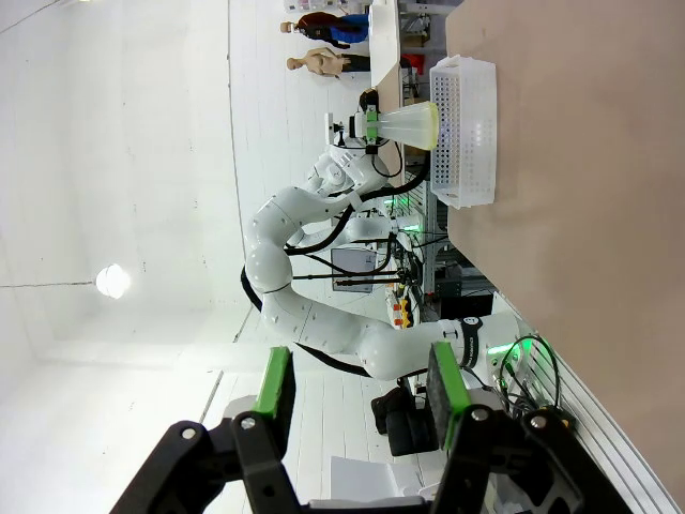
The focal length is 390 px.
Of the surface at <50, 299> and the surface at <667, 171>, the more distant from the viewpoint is the surface at <50, 299>.
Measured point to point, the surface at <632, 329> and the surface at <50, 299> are 5.43 m apart.
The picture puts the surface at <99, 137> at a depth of 3.82 m.
